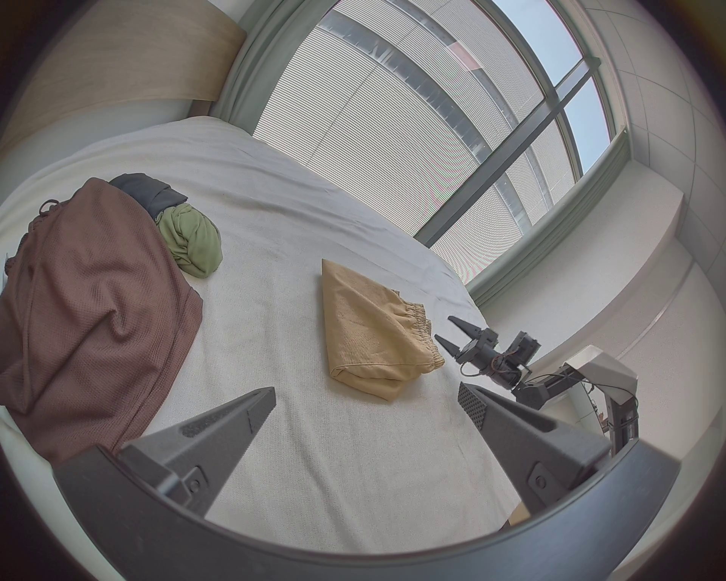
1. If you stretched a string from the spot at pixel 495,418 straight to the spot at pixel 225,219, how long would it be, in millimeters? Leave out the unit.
459
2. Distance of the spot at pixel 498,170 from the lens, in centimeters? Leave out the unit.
103.6
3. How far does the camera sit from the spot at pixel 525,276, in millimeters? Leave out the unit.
1635
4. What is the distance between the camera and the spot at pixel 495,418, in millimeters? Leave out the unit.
61
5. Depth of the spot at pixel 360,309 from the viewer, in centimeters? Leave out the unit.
33.2
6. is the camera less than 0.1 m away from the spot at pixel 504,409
yes
